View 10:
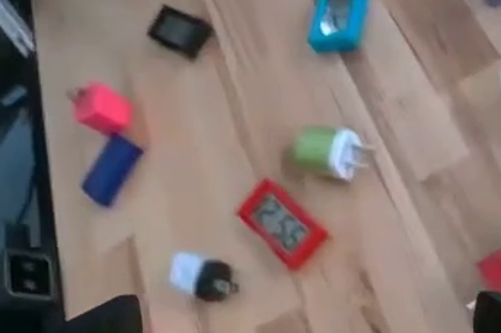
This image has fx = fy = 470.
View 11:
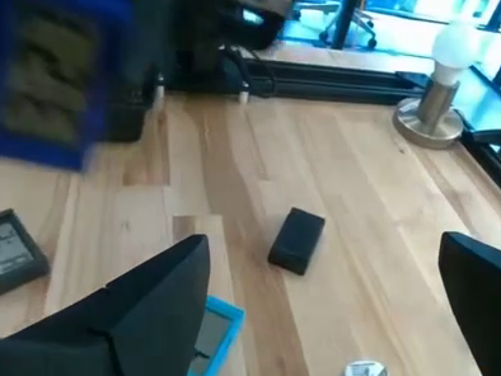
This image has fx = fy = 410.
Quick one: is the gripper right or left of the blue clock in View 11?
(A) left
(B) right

(B)

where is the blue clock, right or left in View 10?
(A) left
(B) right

(B)

